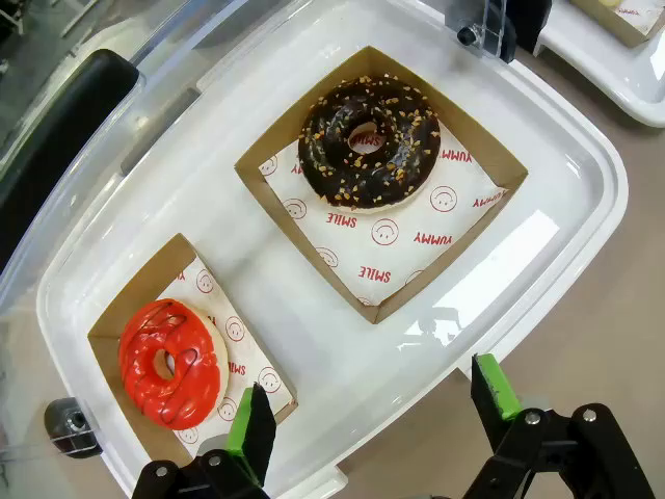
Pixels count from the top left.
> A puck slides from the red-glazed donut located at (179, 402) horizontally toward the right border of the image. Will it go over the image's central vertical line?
yes
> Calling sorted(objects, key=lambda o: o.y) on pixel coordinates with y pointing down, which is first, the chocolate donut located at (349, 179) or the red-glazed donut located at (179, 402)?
the chocolate donut
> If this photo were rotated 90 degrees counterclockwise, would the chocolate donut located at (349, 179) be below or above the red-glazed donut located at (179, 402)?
above
